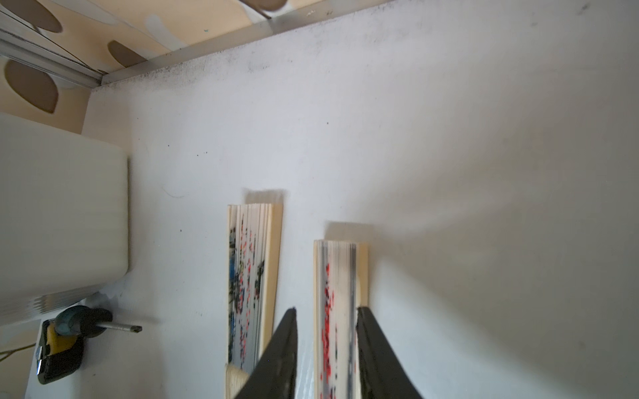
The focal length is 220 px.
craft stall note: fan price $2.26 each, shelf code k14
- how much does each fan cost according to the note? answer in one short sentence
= each fan costs $2.26.
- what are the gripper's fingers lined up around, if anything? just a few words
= the right-hand wooden-edged fan
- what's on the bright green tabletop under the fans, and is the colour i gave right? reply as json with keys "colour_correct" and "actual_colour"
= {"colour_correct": false, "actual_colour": "white"}
- how far the slim bamboo-ribbed fan located at (340, 293) from gripper fingers
Give it in mm. Just the number.
= 33
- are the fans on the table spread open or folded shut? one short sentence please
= they're both folded shut.
